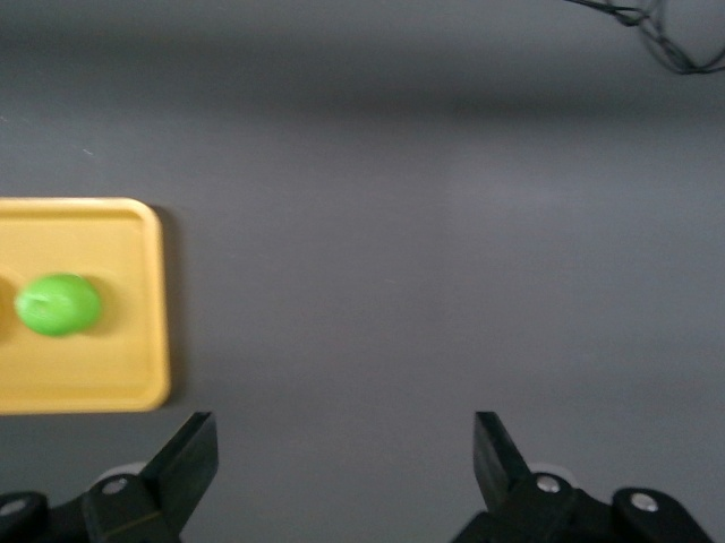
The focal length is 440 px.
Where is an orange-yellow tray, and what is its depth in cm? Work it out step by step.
Position in the image: (109, 367)
Endpoints: (84, 198), (84, 411)
Apparent size = 411 - 198 = 213 px
Physical size ≈ 27.0 cm
Distance = focal length · physical size / apparent size = 440 · 27.0 / 213 = 55.8 cm
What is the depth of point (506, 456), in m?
0.119
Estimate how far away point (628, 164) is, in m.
0.578
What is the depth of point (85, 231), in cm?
55.2
